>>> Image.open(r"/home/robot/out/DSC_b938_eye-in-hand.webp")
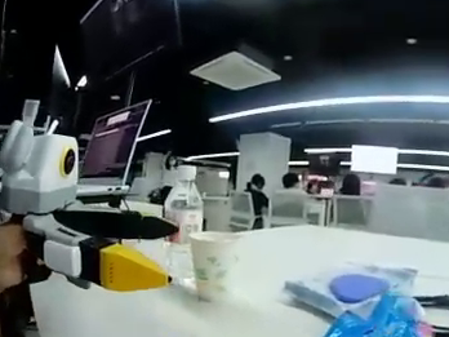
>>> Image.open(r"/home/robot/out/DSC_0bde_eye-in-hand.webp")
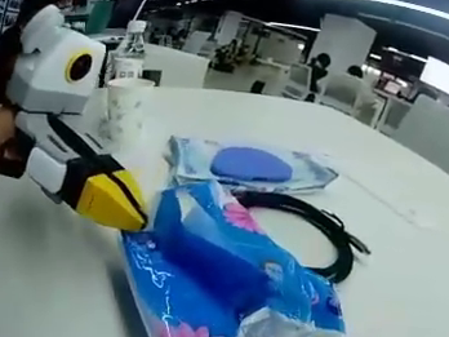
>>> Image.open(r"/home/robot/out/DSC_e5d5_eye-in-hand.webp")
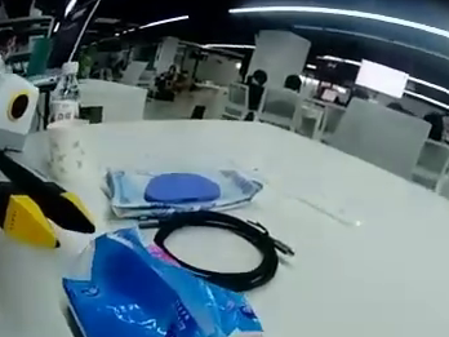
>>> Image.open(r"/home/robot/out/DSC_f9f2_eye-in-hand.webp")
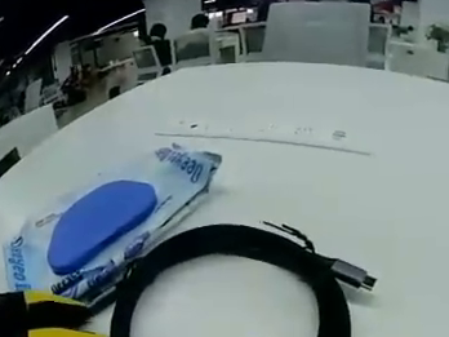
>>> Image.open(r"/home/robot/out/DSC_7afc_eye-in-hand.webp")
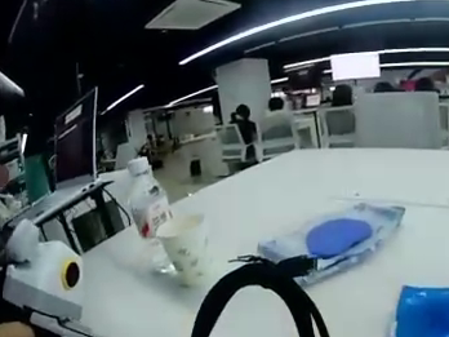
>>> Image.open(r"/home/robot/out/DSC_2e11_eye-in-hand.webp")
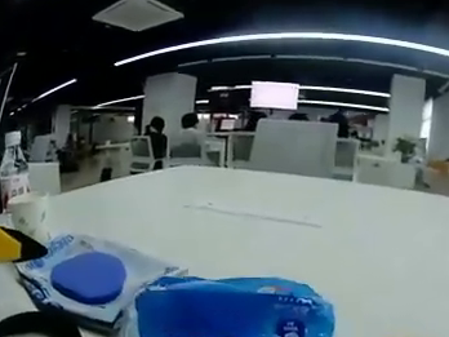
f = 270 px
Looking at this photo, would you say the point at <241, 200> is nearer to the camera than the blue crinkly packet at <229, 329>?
no
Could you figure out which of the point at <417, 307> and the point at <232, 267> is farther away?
the point at <232, 267>
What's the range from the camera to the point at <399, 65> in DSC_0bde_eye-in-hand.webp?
2.90 meters
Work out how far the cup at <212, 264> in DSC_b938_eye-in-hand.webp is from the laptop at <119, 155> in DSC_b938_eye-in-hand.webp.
0.52 meters
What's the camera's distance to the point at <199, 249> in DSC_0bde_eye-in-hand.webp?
0.15 meters
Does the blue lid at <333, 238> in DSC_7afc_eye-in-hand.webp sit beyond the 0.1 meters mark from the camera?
yes
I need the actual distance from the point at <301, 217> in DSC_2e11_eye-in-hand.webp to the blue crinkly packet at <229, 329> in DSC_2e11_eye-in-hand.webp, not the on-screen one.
0.38 meters
